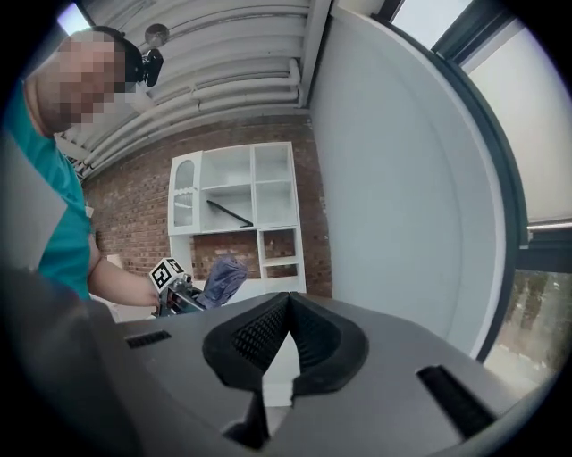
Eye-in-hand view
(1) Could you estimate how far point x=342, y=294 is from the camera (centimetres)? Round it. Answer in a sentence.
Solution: The camera is separated from point x=342, y=294 by 96 cm.
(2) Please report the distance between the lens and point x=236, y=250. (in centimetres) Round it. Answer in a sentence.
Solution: From the look of it, point x=236, y=250 is 116 cm from the camera.
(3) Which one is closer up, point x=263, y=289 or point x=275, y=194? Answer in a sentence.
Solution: Comparing how far point x=263, y=289 and point x=275, y=194 are from the camera, the nearer is point x=263, y=289.
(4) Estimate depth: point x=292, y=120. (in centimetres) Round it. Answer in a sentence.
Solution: The camera sees point x=292, y=120 at a depth of 127 cm.
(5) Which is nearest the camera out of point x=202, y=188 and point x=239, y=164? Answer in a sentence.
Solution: Point x=202, y=188 and point x=239, y=164 differ in depth, and the closer of them is point x=202, y=188.
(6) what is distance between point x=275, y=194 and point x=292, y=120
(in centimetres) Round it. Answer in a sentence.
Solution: In the real scene, point x=275, y=194 and point x=292, y=120 are separated by 92 cm, point to point.
